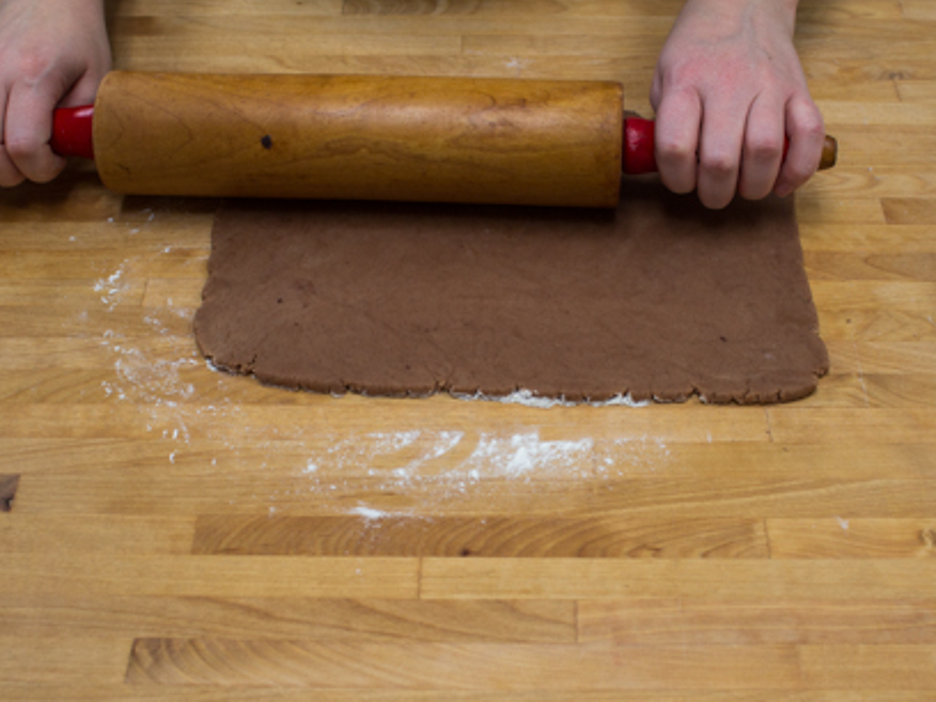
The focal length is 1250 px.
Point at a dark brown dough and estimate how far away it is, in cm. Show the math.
Pixel: (517, 299)
Endpoints: (205, 290), (815, 313)
Apparent size = √((815 − 205)² + (313 − 290)²) = 610 px
Actual size ≈ 34.2 cm
Depth = focal length × actual size / apparent size = 1250 × 34.2 / 610 = 70.1 cm
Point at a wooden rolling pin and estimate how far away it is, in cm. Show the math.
Pixel: (363, 141)
Endpoints: (53, 134), (831, 147)
Apparent size = √((831 − 53)² + (147 − 134)²) = 778 px
Actual size ≈ 43.8 cm
Depth = focal length × actual size / apparent size = 1250 × 43.8 / 778 = 70.4 cm
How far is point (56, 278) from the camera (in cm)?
72.6
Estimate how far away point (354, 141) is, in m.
0.70
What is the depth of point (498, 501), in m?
0.65
